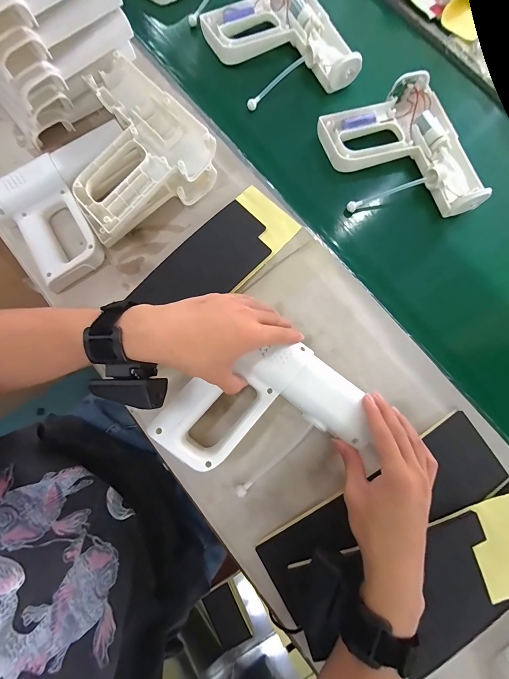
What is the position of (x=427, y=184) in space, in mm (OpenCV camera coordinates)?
(253, -228, 452)

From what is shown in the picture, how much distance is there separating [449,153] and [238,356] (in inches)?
17.62

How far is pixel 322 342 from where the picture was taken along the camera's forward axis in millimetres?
403

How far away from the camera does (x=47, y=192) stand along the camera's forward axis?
415mm

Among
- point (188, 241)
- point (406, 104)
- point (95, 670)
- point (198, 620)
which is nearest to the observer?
point (95, 670)

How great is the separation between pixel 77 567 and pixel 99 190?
0.448 meters

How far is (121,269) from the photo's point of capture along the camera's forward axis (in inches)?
16.71

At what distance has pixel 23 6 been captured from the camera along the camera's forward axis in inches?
13.14

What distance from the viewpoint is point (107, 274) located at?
0.422 meters

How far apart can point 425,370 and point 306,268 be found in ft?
0.675

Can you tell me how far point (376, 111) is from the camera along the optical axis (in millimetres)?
470

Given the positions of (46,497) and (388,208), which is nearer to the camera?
(46,497)

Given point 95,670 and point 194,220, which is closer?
point 95,670

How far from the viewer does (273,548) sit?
35.7cm

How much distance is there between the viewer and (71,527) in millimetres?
305

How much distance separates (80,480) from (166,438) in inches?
5.96

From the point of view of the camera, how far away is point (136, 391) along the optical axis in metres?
0.274

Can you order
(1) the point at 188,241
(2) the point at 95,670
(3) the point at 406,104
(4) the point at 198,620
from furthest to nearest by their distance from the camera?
(4) the point at 198,620 → (3) the point at 406,104 → (1) the point at 188,241 → (2) the point at 95,670

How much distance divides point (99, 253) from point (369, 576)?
0.468 metres

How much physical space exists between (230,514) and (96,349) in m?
0.257

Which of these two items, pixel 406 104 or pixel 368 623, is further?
pixel 406 104

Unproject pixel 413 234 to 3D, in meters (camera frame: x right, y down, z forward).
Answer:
(0.257, -0.170, 0.498)

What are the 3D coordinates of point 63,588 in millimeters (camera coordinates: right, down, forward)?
(-172, 224, 278)
